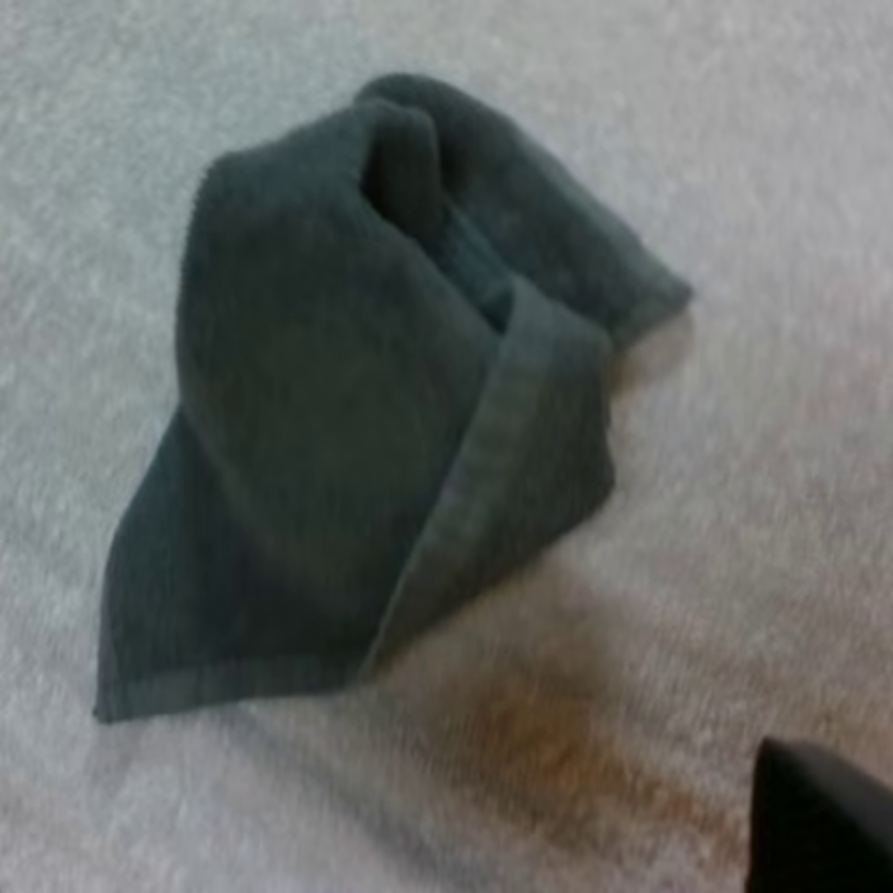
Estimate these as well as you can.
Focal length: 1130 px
Q1. From end to end, how long is the towel near <412, 302>? No need to be exact.
A1. 20 cm

Q2. Do you know how wide the towel near <412, 302> is? No need to be exact.
A2. 15 cm

Q3. Report the depth value at the towel near <412, 302>. No need to be exact.
A3. 36 cm

